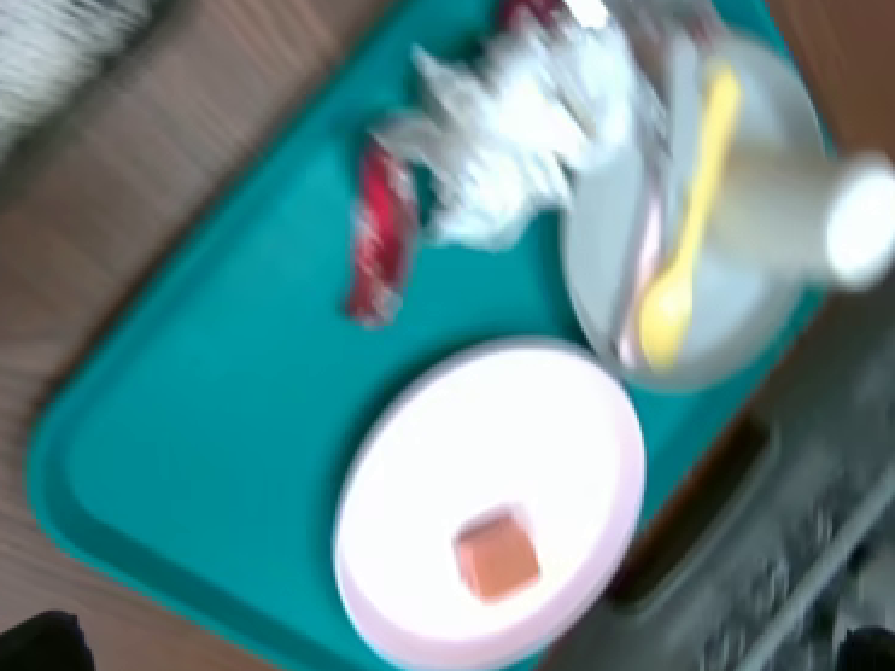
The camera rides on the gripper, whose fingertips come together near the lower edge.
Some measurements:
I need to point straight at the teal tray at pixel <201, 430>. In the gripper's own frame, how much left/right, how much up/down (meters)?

Move 0.114 meters to the left and 0.100 meters down.

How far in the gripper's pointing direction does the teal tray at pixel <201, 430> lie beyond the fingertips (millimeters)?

Estimated 226 millimeters.

